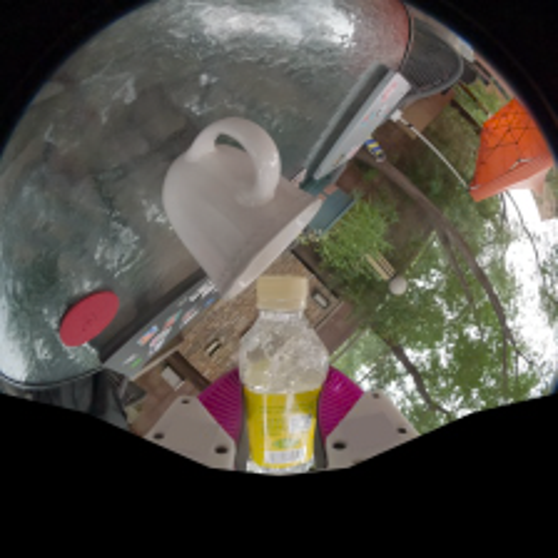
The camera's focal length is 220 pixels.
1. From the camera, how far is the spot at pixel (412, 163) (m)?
2.65 m
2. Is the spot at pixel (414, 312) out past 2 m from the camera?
yep
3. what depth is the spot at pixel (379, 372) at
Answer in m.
3.17 m
